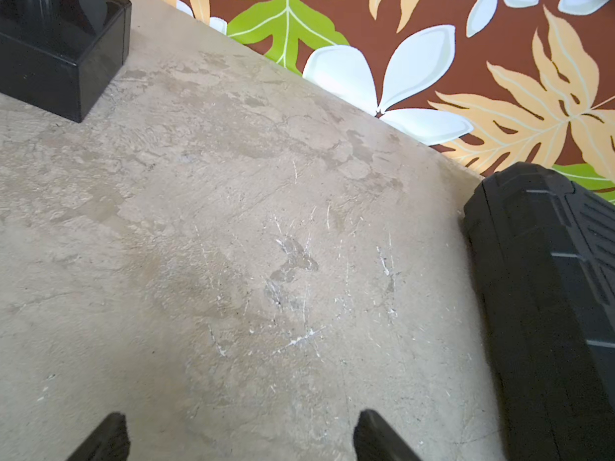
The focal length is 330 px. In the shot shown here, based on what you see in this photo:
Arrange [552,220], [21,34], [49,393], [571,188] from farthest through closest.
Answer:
[571,188] > [552,220] > [21,34] > [49,393]

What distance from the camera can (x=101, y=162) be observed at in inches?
8.39

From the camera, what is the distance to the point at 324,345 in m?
0.223

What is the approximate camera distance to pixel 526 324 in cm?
27.0

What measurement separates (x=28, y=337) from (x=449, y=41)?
476 millimetres

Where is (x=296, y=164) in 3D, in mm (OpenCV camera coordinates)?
(-13, -57, 316)

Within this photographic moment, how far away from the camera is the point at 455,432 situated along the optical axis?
0.236 m

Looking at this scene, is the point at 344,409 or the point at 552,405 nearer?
the point at 344,409

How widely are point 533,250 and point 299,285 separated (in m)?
0.185

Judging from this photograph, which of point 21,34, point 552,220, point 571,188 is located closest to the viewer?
point 21,34

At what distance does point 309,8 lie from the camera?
1.326ft

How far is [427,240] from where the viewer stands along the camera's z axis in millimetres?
344

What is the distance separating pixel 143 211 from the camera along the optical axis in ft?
0.685

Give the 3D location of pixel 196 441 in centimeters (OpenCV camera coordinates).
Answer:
(-5.5, 9.8, 15.5)

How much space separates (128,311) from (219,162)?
0.140 metres

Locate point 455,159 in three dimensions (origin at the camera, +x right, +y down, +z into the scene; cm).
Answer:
(20.1, -9.3, 52.3)

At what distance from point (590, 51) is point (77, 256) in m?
0.531

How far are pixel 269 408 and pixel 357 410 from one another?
58 mm

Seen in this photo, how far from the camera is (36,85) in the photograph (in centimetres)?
19.9

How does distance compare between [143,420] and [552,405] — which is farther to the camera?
[552,405]

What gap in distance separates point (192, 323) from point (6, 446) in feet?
0.314

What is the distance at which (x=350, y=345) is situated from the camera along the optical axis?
0.233 meters

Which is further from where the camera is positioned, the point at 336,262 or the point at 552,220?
the point at 552,220
